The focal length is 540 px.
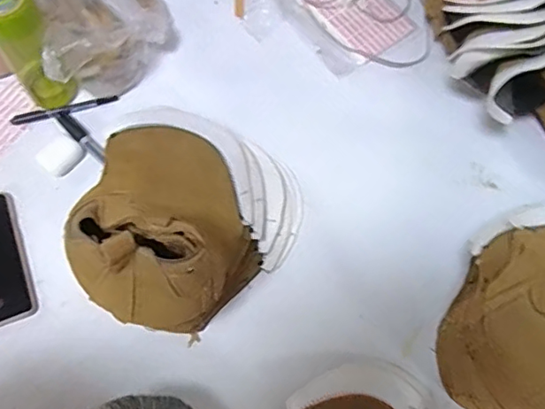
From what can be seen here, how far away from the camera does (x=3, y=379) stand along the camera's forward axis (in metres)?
0.612

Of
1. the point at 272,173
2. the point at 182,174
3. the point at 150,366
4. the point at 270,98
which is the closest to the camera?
the point at 182,174

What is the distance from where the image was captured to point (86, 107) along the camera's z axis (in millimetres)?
750

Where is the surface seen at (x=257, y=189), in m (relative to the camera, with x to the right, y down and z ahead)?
(-0.019, -0.017, 0.650)

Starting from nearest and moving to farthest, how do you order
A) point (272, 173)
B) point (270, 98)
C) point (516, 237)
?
point (516, 237) → point (272, 173) → point (270, 98)

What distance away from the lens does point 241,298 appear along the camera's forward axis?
2.151ft

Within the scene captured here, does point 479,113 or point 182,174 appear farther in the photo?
point 479,113

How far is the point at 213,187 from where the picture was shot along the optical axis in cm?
58.2

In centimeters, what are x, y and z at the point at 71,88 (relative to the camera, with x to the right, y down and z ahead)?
(-27.8, -16.1, 74.8)

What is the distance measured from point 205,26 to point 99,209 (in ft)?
1.505

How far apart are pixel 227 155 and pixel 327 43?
0.918 feet

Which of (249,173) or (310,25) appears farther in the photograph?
(310,25)

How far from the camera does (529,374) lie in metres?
0.411

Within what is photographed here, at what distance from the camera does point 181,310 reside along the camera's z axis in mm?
506

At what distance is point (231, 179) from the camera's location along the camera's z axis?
614 mm

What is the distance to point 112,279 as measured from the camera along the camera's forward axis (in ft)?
1.515

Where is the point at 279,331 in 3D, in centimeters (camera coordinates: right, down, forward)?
(0.8, 15.2, 64.8)

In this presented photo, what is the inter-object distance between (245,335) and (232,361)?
0.034 meters

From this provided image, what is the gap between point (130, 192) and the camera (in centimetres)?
52.6

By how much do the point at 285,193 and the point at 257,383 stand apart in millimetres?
234

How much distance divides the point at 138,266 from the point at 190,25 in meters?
0.502

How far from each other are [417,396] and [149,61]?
1.865ft

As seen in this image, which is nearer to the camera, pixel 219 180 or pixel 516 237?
pixel 516 237
